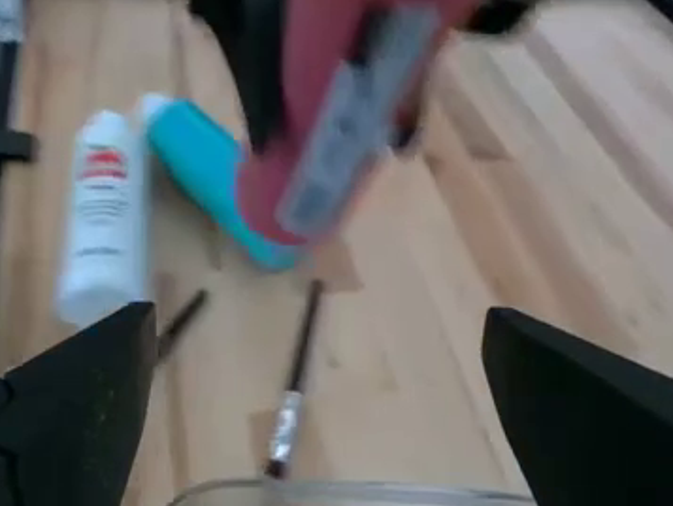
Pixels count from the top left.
**what is the distance from camera to the spot at pixel (x=36, y=33) minus the distance to the spot at pixel (x=521, y=421)
Tell me briefly.**
About 16.4 inches further away.

**The teal tube at pixel (x=217, y=184) — depth? Tell me briefly.**
About 15.4 inches from the camera.

**how far apart the white tube at pixel (x=104, y=214) and the teal tube at pixel (x=217, y=184)
Answer in a sentence.**
The distance is about 3.1 inches.

**Camera distance of the white tube at pixel (x=104, y=214)? Tell me briefly.**
Depth: 13.5 inches.

**Could you check which is nearer to the camera, the spot at pixel (x=195, y=369) or the spot at pixel (x=577, y=140)? Answer in a sentence.**
The nearer one is the spot at pixel (x=195, y=369).

**please estimate depth for the spot at pixel (x=95, y=303)
Tell me briefly.**
Around 12.7 inches.

